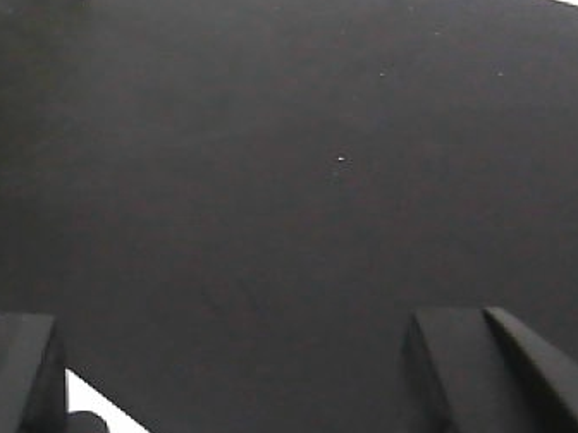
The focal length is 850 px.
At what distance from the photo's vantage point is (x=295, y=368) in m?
0.436

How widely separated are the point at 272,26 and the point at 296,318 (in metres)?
0.303

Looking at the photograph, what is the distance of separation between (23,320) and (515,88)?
1.821ft

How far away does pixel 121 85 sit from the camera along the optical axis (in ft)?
2.022

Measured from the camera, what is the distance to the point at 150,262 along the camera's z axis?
0.488 m

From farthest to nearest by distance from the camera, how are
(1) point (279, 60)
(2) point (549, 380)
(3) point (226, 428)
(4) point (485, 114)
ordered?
(1) point (279, 60)
(4) point (485, 114)
(3) point (226, 428)
(2) point (549, 380)

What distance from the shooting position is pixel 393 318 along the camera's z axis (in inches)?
18.21

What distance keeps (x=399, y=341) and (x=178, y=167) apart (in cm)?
18.7

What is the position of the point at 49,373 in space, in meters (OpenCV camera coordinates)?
(-0.030, 0.020, 0.106)

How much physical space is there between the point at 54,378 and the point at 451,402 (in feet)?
0.160

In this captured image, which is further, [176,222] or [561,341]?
[176,222]

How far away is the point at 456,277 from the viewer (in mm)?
485

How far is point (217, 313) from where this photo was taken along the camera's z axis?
0.461m

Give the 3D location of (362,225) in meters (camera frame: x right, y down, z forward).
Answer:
(0.043, 0.005, 0.512)

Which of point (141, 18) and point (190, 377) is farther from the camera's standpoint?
point (141, 18)

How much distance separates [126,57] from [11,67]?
8.8 centimetres

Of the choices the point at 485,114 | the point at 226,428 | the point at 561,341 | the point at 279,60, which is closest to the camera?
the point at 226,428

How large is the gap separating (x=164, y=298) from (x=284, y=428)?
0.336ft

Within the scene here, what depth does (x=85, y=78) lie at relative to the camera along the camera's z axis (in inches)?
24.46

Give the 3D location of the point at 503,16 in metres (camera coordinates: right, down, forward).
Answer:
(0.173, -0.163, 0.694)

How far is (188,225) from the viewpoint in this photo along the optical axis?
509 millimetres

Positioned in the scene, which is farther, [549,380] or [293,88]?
[293,88]

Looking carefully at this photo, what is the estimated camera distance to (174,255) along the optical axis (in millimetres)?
491
